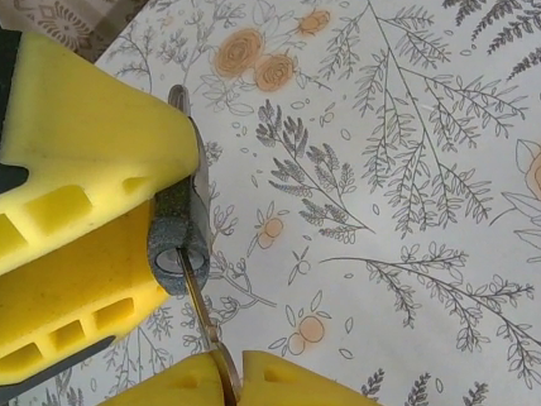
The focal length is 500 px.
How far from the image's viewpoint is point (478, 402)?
188mm

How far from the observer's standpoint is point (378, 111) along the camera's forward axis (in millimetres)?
259

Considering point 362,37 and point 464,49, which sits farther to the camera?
point 362,37

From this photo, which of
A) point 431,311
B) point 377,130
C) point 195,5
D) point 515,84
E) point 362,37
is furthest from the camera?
point 195,5

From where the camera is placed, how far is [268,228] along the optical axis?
0.26 m

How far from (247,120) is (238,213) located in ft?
0.20

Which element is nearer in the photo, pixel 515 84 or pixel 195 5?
pixel 515 84

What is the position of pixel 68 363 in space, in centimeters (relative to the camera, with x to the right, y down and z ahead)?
(-5.2, 4.2, 12.4)

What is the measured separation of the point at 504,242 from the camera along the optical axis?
0.672ft

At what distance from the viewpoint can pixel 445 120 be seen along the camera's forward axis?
0.781 ft

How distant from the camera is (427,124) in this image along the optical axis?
0.24m

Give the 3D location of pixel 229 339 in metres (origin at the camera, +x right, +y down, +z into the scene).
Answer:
(-0.021, 0.069, 0.249)

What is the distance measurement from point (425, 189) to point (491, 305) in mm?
57

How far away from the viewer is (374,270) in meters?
0.23

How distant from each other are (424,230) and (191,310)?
127 millimetres

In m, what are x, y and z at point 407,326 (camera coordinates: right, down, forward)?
(0.056, 0.051, 0.210)

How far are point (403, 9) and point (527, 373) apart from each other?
0.19m

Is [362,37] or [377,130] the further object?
[362,37]

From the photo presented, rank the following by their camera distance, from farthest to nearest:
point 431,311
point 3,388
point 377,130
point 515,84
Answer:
point 377,130 → point 515,84 → point 431,311 → point 3,388

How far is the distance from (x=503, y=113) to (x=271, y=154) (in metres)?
0.12

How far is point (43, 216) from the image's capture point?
0.09 metres

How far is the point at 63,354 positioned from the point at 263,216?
16.0cm

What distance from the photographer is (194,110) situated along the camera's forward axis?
1.093 feet
